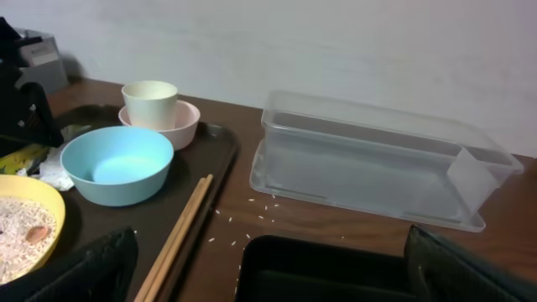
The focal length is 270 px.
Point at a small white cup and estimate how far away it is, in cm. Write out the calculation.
Pixel: (148, 117)
Opposite edges: (126, 105), (174, 105)
Size in the image = 174 - 126 = 48 px
Actual size ~ 6.4 cm
Depth = focal length * actual size / size in the image = 270 * 6.4 / 48 = 36.0 cm
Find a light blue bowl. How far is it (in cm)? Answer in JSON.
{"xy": [116, 158], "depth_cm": 35.9}
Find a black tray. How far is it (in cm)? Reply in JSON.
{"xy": [205, 158], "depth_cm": 41.6}
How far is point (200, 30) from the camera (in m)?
0.555
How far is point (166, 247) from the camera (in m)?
0.269
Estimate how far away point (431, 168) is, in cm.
34.1
